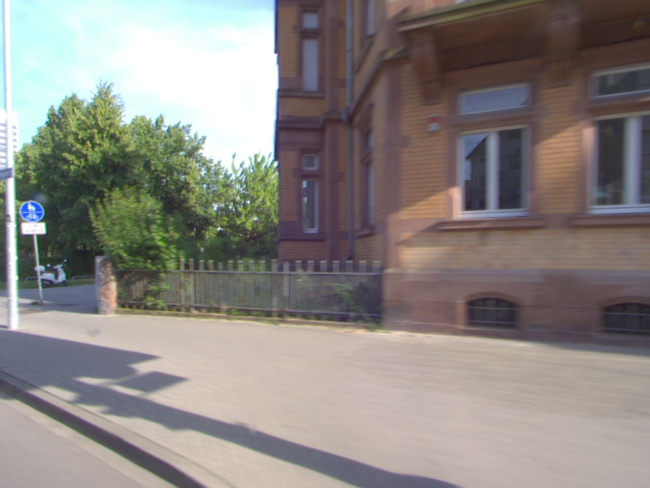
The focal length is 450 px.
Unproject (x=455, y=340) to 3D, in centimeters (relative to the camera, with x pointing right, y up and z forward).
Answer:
(208, -148, 719)

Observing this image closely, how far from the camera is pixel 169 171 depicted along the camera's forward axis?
3394cm

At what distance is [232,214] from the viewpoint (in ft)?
144

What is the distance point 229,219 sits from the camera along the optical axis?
40416 millimetres

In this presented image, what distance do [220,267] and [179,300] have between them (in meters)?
1.22

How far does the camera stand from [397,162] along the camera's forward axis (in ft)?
26.6

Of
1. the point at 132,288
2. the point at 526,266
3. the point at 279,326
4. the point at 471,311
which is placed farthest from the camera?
the point at 132,288

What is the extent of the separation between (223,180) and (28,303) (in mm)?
30686

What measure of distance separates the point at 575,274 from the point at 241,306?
6.19m

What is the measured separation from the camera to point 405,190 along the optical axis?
8.05 meters

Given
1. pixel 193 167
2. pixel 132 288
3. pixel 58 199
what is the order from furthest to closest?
pixel 193 167, pixel 58 199, pixel 132 288

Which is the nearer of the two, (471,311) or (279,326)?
(471,311)

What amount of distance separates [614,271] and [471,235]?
6.87ft

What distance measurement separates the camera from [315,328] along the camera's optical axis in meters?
8.31

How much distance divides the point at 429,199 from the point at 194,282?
17.9 ft

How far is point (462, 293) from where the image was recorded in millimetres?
7551

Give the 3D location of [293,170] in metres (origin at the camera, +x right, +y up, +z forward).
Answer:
(-0.87, 1.92, 12.36)

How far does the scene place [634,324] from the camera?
6.68m

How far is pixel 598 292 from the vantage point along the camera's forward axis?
675 cm

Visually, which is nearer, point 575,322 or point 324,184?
point 575,322

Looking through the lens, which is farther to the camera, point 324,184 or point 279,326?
point 324,184

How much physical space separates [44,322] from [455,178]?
29.0 feet

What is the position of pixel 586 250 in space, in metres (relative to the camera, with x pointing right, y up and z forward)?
(3.97, -0.11, 6.90)
